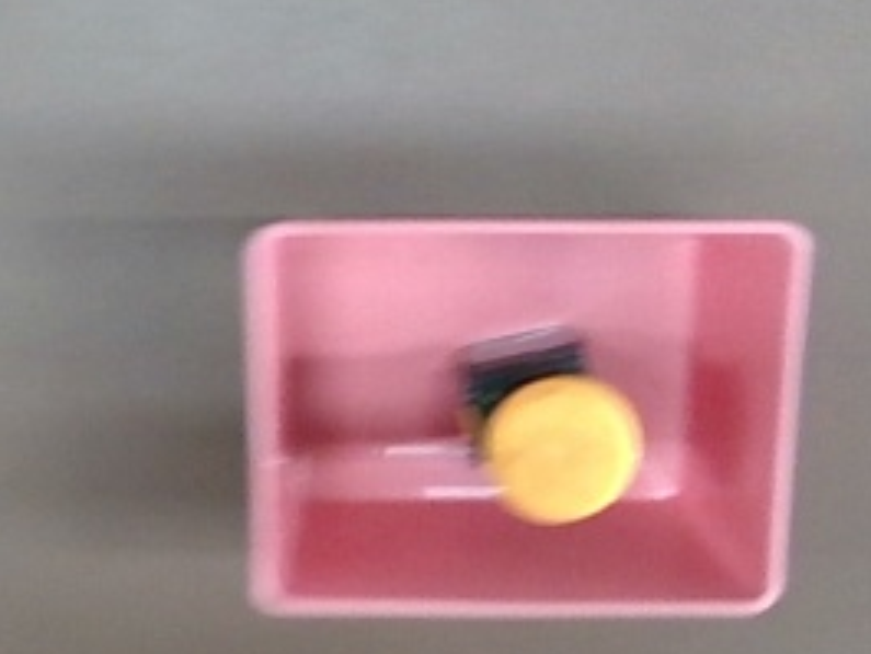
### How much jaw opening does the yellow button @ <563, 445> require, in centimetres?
4.0 centimetres.

